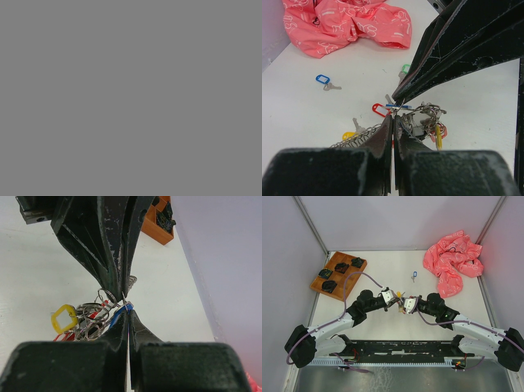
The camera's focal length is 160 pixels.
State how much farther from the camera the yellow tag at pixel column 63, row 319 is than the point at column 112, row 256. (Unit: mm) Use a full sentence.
The range offset of the yellow tag at pixel column 63, row 319 beyond the point at column 112, row 256 is 52 mm.
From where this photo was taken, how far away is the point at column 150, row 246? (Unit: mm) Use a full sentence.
The point at column 150, row 246 lies at roughly 539 mm from the camera.
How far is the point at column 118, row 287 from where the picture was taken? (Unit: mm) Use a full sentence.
Seen from the camera, the point at column 118, row 287 lies at a depth of 134 mm.
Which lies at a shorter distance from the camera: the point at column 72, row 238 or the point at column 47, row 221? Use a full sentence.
From the camera's viewpoint, the closer of the point at column 72, row 238 and the point at column 47, row 221 is the point at column 72, row 238.
